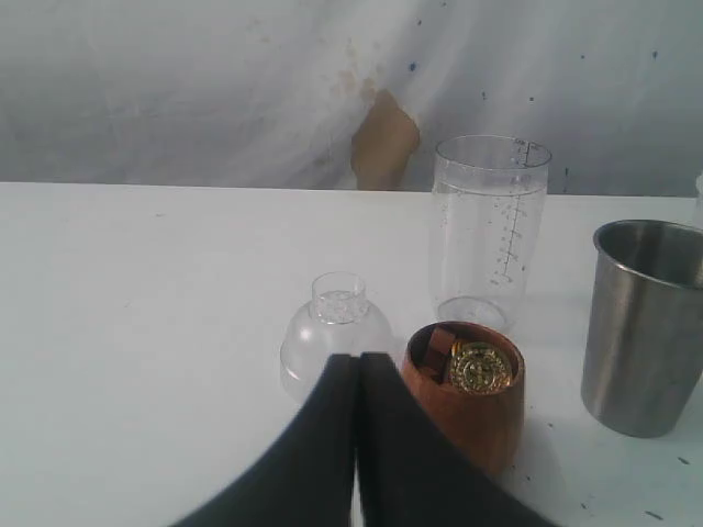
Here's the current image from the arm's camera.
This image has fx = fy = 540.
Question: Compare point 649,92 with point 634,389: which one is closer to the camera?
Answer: point 634,389

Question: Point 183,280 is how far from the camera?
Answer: 540 millimeters

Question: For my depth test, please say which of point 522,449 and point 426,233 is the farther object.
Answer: point 426,233

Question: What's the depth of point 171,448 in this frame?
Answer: 351 millimeters

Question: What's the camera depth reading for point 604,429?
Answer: 368 millimeters

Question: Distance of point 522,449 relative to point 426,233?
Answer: 316 millimeters

